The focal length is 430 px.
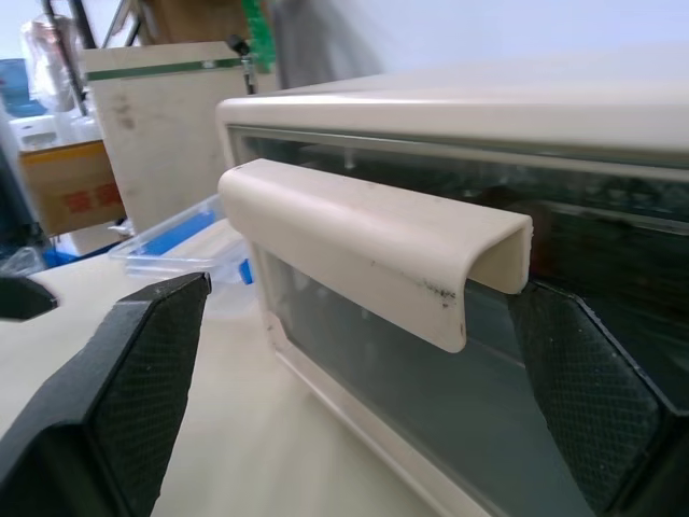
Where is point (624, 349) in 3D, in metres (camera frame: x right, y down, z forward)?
(0.043, 0.014, 0.063)

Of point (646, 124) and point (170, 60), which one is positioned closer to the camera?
point (646, 124)

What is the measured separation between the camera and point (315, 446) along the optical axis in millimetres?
270

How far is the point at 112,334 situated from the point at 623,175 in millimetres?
102

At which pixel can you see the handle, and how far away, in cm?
[366, 253], 9.8 cm

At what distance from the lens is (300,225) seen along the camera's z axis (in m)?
0.125

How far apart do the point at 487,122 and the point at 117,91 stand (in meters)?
0.940

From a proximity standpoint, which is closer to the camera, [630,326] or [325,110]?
[630,326]

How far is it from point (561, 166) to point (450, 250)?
0.038 m

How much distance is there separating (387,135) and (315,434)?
8.46 inches

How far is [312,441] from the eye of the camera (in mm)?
274

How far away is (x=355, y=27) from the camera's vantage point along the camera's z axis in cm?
88.9

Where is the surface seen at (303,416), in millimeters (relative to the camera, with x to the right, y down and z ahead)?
(-25, 110, 294)

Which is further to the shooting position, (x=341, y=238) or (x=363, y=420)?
(x=363, y=420)

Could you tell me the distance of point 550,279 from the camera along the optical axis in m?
0.084

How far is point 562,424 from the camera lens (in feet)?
0.247

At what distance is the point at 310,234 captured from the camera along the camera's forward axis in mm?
121

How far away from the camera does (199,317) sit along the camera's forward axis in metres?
0.100
